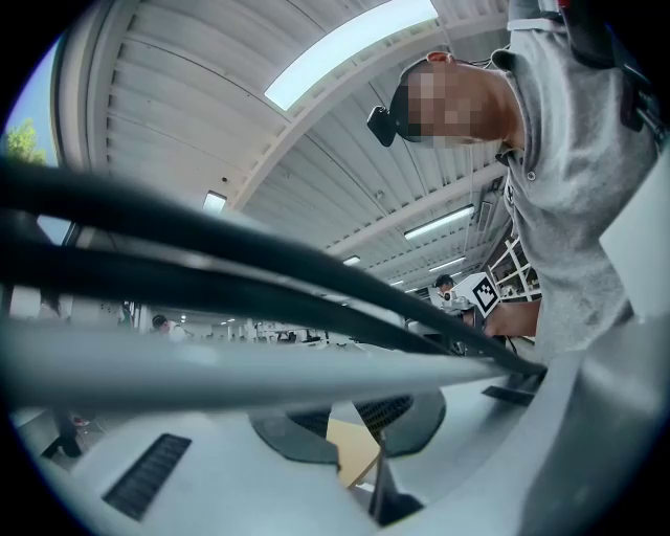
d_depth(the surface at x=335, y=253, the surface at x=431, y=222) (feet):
3
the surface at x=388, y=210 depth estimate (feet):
8
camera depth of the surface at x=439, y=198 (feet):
7
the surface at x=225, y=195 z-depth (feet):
5
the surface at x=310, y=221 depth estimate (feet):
8
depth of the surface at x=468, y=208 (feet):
6
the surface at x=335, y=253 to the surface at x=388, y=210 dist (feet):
5
